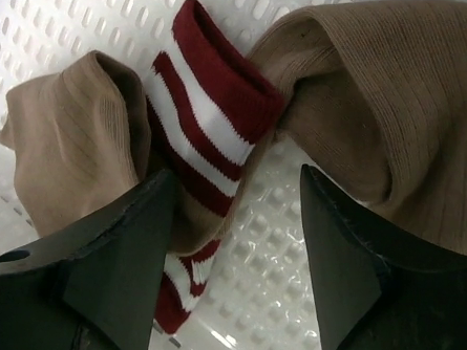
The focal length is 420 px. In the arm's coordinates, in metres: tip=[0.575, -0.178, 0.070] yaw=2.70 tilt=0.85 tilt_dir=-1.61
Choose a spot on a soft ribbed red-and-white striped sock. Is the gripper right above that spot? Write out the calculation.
Soft ribbed red-and-white striped sock: at (212, 105)
Going straight down, the gripper lands at: (238, 175)
Gap right in the picture ~ -0.011 m
Gap up in the picture ~ 0.026 m
Picture right, in the arm's axes = (cos(yaw), sin(yaw)) = (cos(2.70), sin(2.70)) = (-0.904, 0.427)
Picture up, in the arm's axes = (-sin(yaw), cos(yaw)) = (-0.427, -0.904)
Move = gap right * picture right + gap up * picture up = -0.011 * (-0.904, 0.427) + 0.026 * (-0.427, -0.904) = (-0.001, -0.028) m
New position = tip + move = (0.575, -0.178) + (-0.001, -0.028) = (0.574, -0.206) m
Distance to move = sqrt((-0.001)**2 + (-0.028)**2) = 0.028 m
Lined up (within 0.02 m)? 0.028 >= 0.02, so no
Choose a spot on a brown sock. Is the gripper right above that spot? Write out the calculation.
Brown sock: at (77, 130)
Going straight down, the gripper lands at: (238, 175)
Gap right in the picture ~ -0.068 m
Gap up in the picture ~ 0.015 m
Picture right, in the arm's axes = (cos(yaw), sin(yaw)) = (cos(2.70), sin(2.70)) = (-0.904, 0.427)
Picture up, in the arm's axes = (-sin(yaw), cos(yaw)) = (-0.427, -0.904)
Move = gap right * picture right + gap up * picture up = -0.068 * (-0.904, 0.427) + 0.015 * (-0.427, -0.904) = (0.055, -0.043) m
New position = tip + move = (0.575, -0.178) + (0.055, -0.043) = (0.630, -0.221) m
Distance to move = sqrt(0.055**2 + (-0.043)**2) = 0.070 m
Lined up (within 0.02 m)? 0.070 >= 0.02, so no
